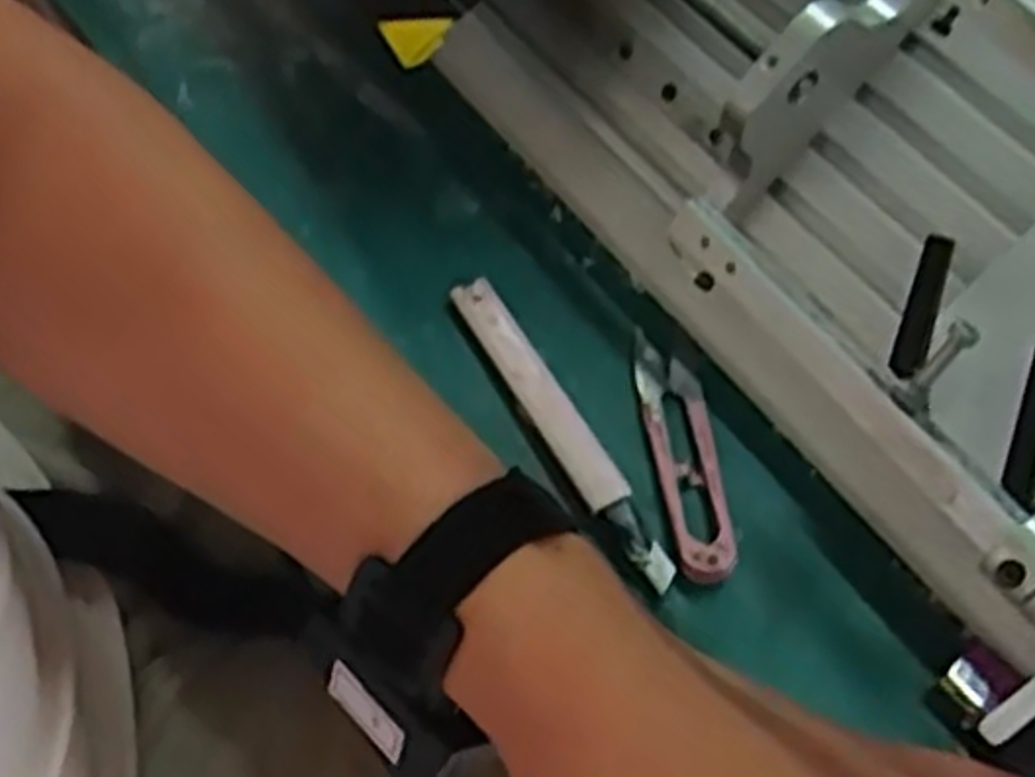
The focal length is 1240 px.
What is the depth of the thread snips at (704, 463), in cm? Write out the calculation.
Edges: (640, 329), (705, 586)
Actual span across the line of sight: about 9.0 cm
Apparent span = sqrt((705 - 640)^2 + (586 - 329)^2) = 265 px
Distance = focal length * actual span / apparent span = 1240 * 9.0 / 265 = 42.1 cm
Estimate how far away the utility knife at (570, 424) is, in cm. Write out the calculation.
Edges: (460, 284), (670, 587)
Actual span across the line of sight: about 12.6 cm
Apparent span = sqrt((670 - 460)^2 + (587 - 284)^2) = 369 px
Distance = focal length * actual span / apparent span = 1240 * 12.6 / 369 = 42.3 cm
